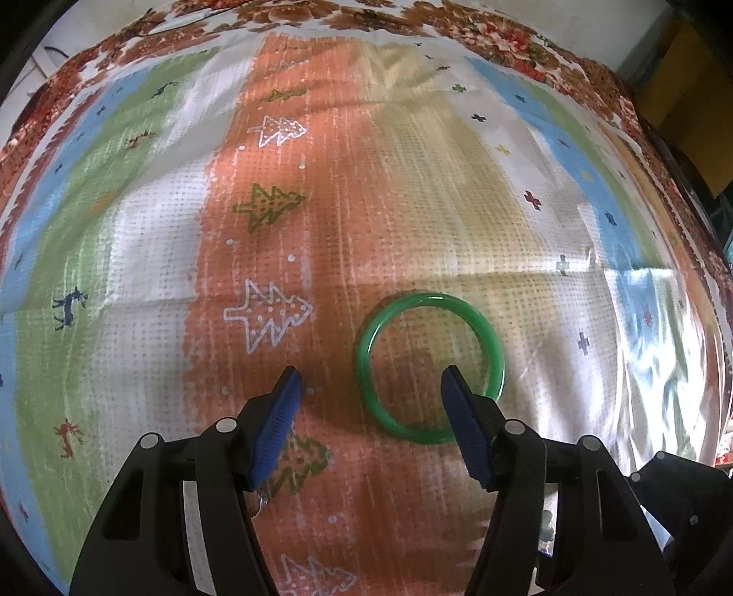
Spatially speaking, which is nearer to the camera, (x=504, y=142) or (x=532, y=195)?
(x=532, y=195)

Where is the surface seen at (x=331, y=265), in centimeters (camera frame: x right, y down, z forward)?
(-2.0, -1.9, 14.2)

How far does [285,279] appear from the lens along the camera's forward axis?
0.443 feet

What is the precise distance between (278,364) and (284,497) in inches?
2.44

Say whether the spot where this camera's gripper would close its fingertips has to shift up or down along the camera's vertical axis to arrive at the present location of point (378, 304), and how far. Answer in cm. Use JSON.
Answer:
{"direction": "up", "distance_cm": 3.4}

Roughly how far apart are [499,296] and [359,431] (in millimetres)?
105

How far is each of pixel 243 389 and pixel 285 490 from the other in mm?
49

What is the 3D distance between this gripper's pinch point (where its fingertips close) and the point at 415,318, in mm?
36

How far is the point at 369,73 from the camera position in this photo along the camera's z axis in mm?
227

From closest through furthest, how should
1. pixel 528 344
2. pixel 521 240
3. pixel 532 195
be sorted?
1. pixel 528 344
2. pixel 521 240
3. pixel 532 195

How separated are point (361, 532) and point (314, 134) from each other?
0.243m

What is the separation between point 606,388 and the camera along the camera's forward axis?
144 mm

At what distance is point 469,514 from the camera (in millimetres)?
106

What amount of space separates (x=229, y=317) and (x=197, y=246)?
0.047 m

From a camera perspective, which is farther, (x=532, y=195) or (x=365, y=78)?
(x=365, y=78)

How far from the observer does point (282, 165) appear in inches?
6.31

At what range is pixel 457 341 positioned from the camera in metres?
0.138

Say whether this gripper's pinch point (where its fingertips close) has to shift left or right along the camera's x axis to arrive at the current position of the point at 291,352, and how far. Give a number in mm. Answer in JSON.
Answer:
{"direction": "left", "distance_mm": 36}

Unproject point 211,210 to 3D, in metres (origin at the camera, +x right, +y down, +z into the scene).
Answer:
(-0.094, -0.054, 0.140)

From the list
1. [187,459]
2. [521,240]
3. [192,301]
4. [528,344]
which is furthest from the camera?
[521,240]

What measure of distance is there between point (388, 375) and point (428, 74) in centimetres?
33.3

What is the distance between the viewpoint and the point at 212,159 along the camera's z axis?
15.2 centimetres

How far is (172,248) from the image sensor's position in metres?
0.127

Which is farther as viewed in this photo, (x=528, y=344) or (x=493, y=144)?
(x=493, y=144)

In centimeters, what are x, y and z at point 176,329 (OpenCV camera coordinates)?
(-9.6, 1.3, 11.4)

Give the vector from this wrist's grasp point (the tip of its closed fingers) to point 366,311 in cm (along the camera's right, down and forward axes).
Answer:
(-0.2, -3.1, 0.6)

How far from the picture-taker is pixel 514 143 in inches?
8.54
